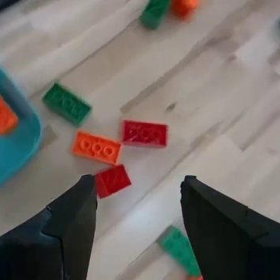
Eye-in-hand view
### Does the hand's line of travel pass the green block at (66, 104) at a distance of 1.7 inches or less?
No

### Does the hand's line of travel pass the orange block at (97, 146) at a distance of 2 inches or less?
No

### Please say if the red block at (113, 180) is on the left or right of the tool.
My answer: left.

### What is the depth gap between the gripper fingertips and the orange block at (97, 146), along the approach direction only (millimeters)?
About 226 millimeters, forward only.

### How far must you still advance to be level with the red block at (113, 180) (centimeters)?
About 20.3 centimeters along the axis.

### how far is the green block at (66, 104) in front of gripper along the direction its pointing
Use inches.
Approx. 9.9 inches.

